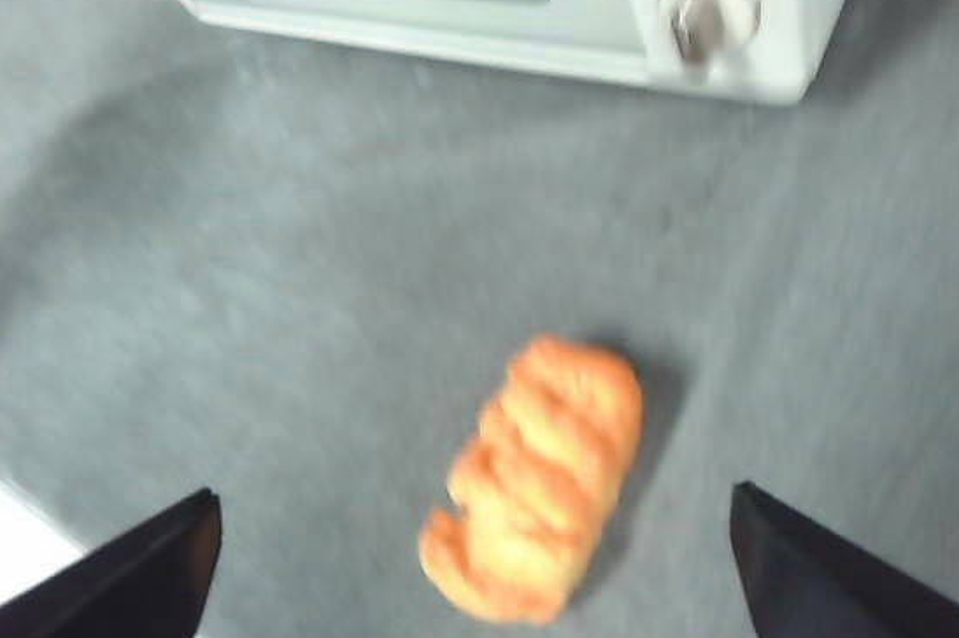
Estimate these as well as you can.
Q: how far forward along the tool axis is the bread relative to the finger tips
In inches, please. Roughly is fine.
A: 6 inches
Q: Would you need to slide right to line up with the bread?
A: yes
